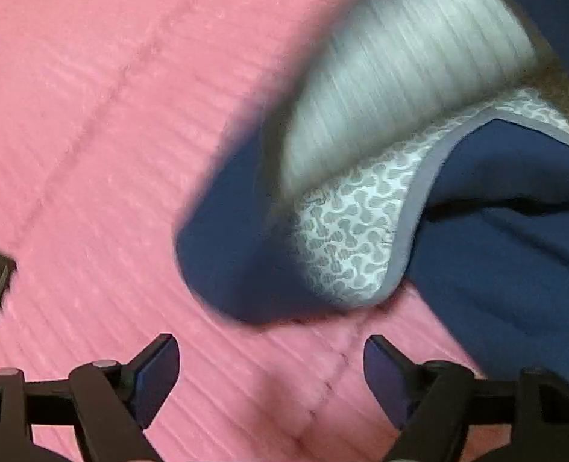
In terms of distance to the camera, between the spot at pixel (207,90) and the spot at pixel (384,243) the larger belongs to the spot at pixel (207,90).
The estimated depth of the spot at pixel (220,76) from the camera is 13.9 in.
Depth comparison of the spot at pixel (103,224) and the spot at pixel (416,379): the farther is the spot at pixel (103,224).
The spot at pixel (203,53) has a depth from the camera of 14.7 in.
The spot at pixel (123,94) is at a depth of 15.1 in.
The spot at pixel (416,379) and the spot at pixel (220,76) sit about 12.4 in from each other.
